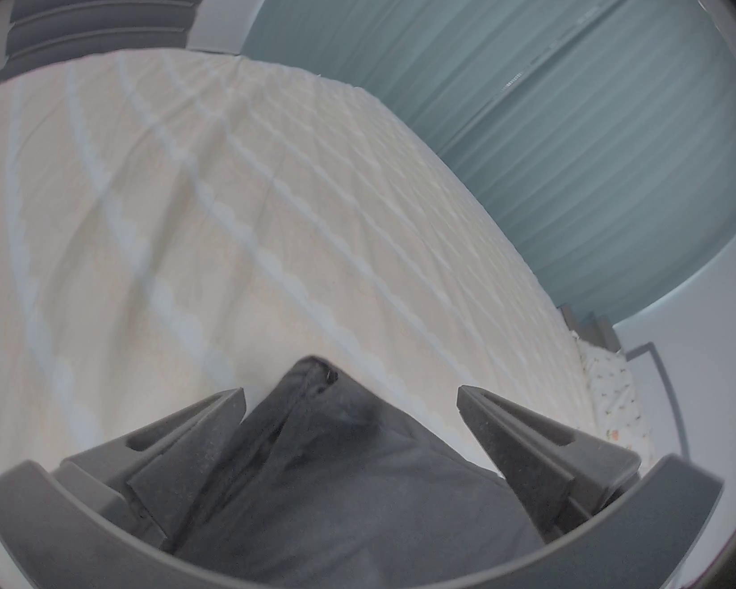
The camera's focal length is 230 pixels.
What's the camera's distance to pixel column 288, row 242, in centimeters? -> 18.3 cm
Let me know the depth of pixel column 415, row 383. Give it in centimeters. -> 20.0 cm
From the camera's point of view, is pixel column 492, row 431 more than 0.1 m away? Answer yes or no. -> no
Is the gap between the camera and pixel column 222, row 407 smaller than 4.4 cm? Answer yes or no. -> no
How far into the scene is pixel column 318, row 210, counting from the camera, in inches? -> 8.8 in
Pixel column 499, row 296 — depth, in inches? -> 18.0 in
